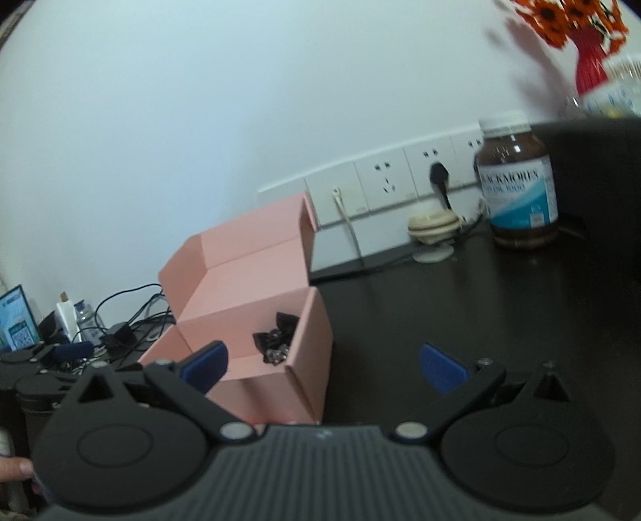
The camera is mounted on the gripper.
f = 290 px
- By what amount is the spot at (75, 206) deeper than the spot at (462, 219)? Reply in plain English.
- Depth difference is 9.3cm.
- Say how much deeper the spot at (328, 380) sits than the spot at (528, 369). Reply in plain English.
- Just about 7.4cm.
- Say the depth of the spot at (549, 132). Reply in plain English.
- The camera is 26.3cm from the spot at (549, 132).
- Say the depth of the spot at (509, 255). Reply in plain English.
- Around 30.6cm.
